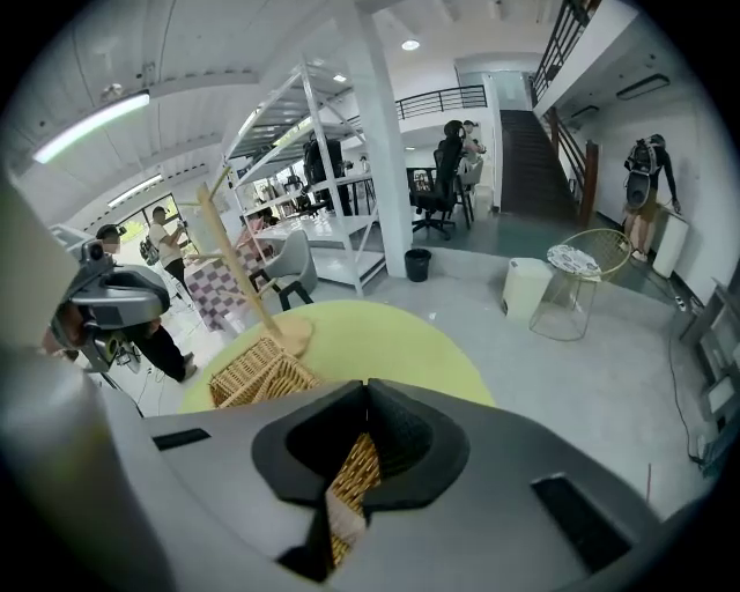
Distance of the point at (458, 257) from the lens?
~4.9 feet
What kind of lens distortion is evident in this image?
Fisheye distortion
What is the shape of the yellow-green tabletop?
Round
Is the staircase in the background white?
No, the staircase is dark brown.
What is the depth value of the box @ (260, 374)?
~0.7 feet
